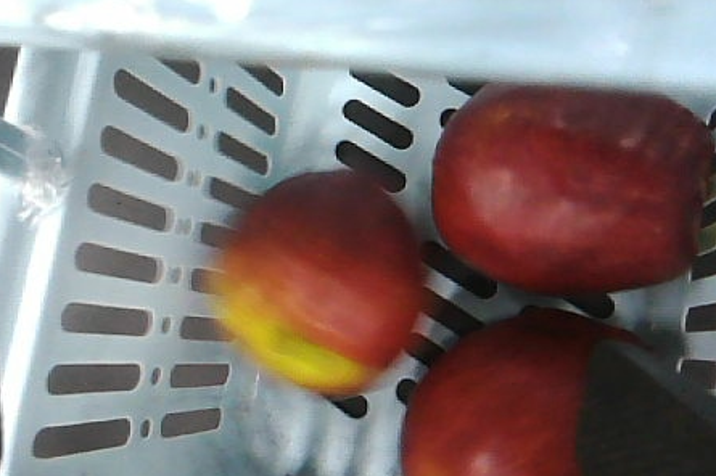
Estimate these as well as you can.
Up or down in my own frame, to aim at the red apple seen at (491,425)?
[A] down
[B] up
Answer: [A] down
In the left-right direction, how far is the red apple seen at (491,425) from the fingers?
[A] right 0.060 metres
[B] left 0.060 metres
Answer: [A] right 0.060 metres
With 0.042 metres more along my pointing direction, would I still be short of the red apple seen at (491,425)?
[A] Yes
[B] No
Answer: [A] Yes
